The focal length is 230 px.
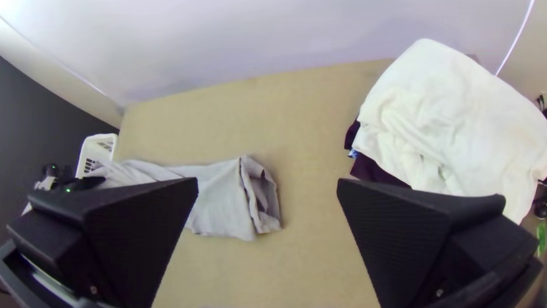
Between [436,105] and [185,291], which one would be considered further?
[185,291]

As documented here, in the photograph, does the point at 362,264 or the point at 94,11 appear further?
the point at 94,11

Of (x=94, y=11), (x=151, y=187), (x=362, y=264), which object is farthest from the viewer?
(x=94, y=11)

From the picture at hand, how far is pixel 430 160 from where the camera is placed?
25.2cm

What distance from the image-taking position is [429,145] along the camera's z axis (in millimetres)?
249

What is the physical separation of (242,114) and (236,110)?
22 mm

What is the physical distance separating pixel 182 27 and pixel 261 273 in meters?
0.66

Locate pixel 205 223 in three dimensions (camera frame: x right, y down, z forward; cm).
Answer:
(-15.7, 16.5, 49.6)

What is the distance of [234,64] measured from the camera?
0.70 m

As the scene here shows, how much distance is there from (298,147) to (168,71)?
60.8 cm

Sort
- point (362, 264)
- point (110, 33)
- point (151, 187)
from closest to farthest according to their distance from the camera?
1. point (151, 187)
2. point (362, 264)
3. point (110, 33)

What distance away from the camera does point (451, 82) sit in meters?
0.22

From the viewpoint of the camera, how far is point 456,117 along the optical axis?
210 millimetres

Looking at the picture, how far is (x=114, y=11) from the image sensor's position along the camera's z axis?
0.45m

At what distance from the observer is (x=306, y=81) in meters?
0.51

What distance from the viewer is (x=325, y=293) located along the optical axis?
365mm

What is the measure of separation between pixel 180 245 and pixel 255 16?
2.023 feet

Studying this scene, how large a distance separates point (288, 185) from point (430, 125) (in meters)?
0.29

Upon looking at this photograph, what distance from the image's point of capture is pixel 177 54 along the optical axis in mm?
658

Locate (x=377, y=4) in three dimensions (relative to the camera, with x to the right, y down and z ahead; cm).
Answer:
(25.4, -34.9, 41.1)

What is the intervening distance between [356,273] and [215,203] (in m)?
0.33

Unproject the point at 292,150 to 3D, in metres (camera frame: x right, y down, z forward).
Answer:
(0.039, -0.007, 0.477)
